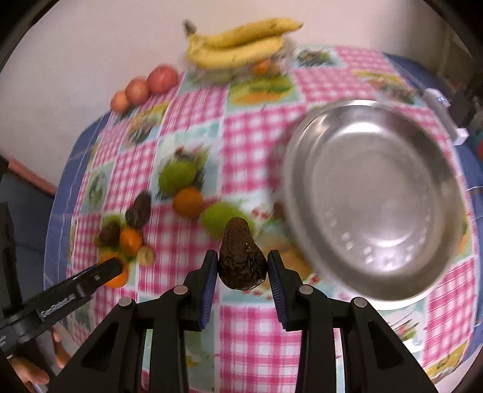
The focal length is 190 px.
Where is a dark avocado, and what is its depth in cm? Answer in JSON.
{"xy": [241, 260], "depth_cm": 11.7}
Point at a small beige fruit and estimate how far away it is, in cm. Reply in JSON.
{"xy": [145, 255], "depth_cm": 20.6}
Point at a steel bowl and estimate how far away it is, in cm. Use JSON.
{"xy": [371, 199], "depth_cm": 17.0}
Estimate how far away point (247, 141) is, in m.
0.234
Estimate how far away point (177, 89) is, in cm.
35.6
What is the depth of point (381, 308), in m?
0.108
